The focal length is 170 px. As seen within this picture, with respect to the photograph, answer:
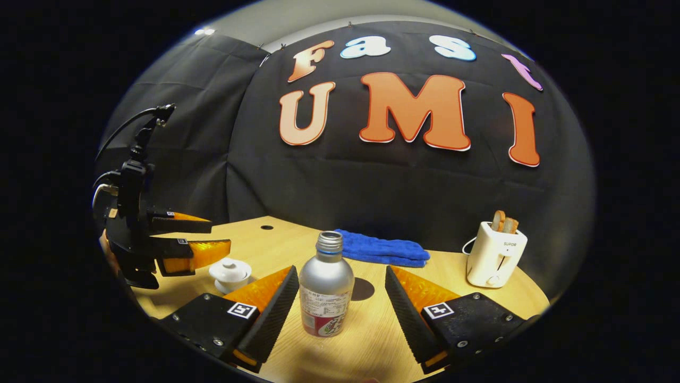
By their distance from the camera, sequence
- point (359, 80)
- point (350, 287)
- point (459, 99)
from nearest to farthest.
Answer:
point (350, 287)
point (459, 99)
point (359, 80)

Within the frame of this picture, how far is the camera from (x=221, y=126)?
64.5 cm

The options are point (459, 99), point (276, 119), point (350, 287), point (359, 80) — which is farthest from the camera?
point (276, 119)

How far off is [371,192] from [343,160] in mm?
146

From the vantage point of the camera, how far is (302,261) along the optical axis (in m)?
0.355

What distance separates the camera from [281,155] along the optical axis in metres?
0.636

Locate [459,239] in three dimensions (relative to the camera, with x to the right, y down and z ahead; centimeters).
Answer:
(37.3, 15.4, 42.6)

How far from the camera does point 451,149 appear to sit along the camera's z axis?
0.376 m

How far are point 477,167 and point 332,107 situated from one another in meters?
0.505

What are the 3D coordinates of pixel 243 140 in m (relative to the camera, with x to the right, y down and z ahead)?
(-0.476, -0.305, 0.686)

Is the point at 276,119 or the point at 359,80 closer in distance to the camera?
the point at 359,80

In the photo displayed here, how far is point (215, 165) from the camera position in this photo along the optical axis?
0.669 metres

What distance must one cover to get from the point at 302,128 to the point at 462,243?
0.722 m

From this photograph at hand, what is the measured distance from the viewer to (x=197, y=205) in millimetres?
685

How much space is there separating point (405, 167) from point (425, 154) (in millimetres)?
74

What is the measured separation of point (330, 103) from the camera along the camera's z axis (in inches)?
20.23

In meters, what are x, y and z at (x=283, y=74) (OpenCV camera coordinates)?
(-0.289, -0.688, 0.605)

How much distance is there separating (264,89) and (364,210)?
0.820 metres

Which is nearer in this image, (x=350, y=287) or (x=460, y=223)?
(x=350, y=287)

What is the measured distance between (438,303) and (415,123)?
1.563 ft

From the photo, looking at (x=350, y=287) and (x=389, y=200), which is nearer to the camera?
(x=350, y=287)

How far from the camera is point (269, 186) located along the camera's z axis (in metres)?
0.682

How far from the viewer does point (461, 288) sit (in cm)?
25.0
